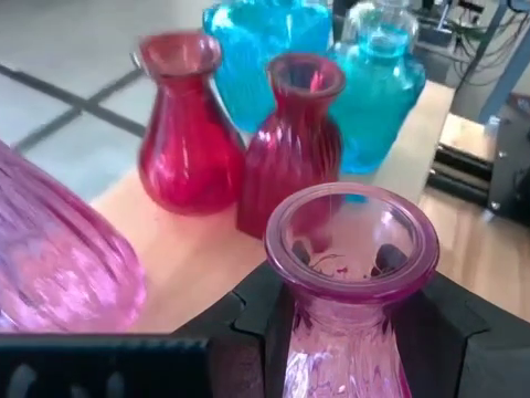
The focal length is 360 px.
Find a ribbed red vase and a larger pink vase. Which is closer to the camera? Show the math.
Ribbed red vase: pixel (293, 144), depth ~ 17.6 cm
Larger pink vase: pixel (33, 254), depth ~ 13.0 cm
Compare the depths: 13.0 < 17.6
Closer: larger pink vase
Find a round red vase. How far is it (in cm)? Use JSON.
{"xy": [183, 126], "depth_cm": 19.2}
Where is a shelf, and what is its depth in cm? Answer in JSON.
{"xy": [205, 249], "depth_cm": 22.0}
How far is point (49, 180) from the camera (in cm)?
13.1
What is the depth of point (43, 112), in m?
1.72
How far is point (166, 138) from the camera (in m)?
0.20
